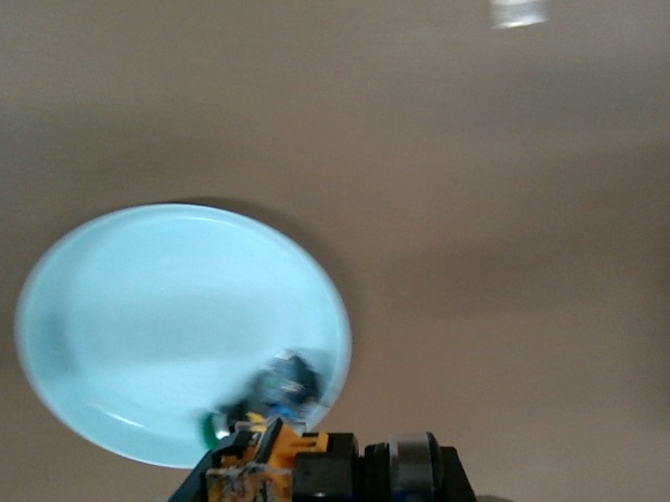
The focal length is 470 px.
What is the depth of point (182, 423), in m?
0.32
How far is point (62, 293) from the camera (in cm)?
26.5
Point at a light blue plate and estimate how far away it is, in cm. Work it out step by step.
Position in the image: (157, 307)
Opposite edges: (36, 390), (318, 264)
Span in the image = sqrt((318 - 36)^2 + (390 - 264)^2) = 309 px
Physical span: about 18.6 cm
Distance = focal length * physical span / span in the image = 470 * 18.6 / 309 = 28.3 cm
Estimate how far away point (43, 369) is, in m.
0.28
